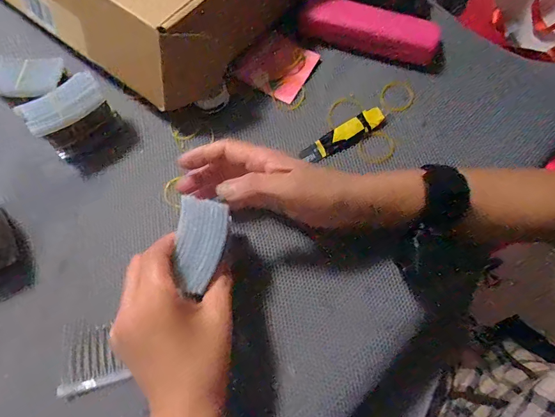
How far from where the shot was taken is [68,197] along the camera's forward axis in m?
0.366

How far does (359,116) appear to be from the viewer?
373 millimetres

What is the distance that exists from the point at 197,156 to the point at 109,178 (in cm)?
13.5

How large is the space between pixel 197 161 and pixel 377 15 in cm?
27.3

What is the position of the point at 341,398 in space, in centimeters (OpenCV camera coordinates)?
(5.7, 16.7, 32.8)

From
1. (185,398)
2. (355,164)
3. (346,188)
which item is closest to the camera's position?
(185,398)

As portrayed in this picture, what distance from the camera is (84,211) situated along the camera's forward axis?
1.209 ft

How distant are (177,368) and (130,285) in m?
0.060

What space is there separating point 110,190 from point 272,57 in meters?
0.215

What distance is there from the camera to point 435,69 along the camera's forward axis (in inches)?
14.39

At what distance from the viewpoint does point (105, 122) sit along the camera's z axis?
0.375m

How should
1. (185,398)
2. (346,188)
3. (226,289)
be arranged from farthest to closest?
(346,188) → (226,289) → (185,398)

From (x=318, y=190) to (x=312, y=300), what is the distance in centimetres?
12.0

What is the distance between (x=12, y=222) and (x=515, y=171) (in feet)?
1.509

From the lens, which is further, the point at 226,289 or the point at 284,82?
the point at 284,82

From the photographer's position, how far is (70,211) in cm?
36.5

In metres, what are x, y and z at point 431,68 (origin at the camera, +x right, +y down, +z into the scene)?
(0.158, -0.143, 0.367)

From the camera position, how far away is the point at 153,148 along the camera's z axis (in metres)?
0.381

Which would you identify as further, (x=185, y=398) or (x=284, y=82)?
(x=284, y=82)

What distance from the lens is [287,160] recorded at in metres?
0.279

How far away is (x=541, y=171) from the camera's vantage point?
11.87 inches

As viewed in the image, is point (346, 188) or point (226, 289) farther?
point (346, 188)

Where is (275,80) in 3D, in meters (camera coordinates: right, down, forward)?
(-0.002, -0.136, 0.391)
